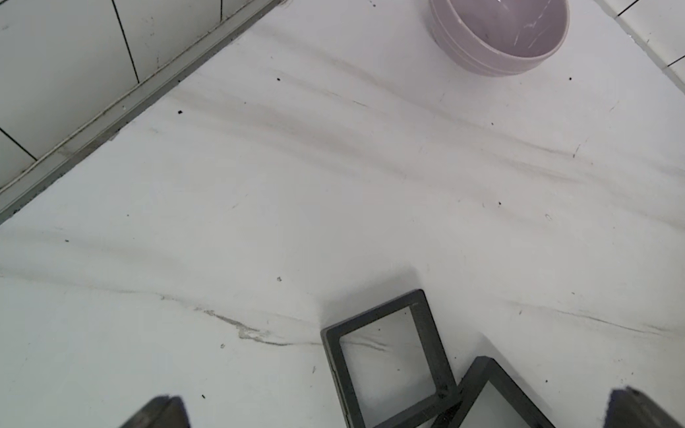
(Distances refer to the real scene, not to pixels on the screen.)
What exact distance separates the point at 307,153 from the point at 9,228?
170 millimetres

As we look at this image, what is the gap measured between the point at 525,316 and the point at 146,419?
0.975ft

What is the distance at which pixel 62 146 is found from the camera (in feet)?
1.01

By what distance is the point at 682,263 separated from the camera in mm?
379

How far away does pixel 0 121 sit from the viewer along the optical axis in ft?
0.82

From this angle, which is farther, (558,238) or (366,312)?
(558,238)

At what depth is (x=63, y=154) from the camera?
0.996 ft

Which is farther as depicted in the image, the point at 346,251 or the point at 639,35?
the point at 639,35

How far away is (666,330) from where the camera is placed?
361mm

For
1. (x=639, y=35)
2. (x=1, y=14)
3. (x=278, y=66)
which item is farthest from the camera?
(x=639, y=35)

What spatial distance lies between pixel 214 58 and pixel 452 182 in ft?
0.63

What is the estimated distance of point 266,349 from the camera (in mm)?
282

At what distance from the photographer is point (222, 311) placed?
0.918 ft

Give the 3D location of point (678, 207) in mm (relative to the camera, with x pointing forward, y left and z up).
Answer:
(393, -318, 6)

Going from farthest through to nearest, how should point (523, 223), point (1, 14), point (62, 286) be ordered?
1. point (523, 223)
2. point (62, 286)
3. point (1, 14)

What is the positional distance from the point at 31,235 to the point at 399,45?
0.27 m

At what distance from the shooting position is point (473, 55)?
0.31 meters

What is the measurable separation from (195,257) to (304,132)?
10.5 cm

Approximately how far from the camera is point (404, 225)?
319 mm

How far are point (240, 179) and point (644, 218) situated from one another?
1.142 ft

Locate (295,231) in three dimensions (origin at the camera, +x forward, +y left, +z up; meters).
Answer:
(0.299, 0.029, -0.009)

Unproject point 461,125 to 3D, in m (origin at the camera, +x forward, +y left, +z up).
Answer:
(0.347, -0.098, 0.068)

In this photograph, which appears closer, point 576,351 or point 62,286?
point 62,286
